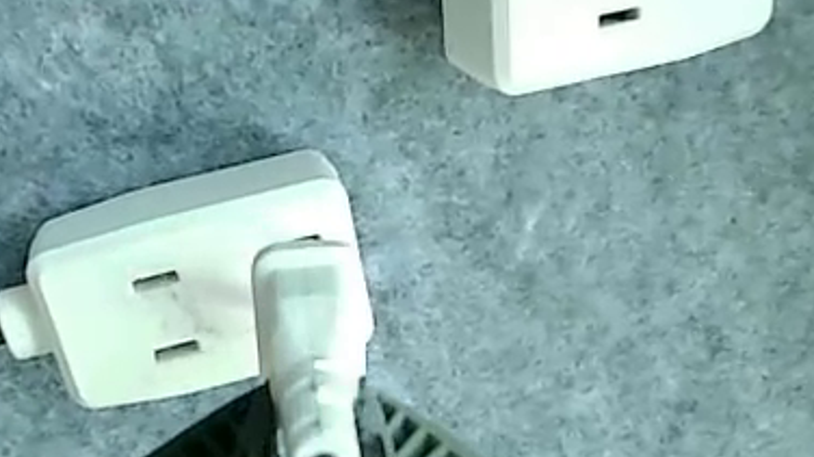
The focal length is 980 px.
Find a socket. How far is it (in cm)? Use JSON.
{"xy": [143, 304], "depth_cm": 14.7}
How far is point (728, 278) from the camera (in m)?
0.20
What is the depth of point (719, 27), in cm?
14.8
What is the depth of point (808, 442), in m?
0.22
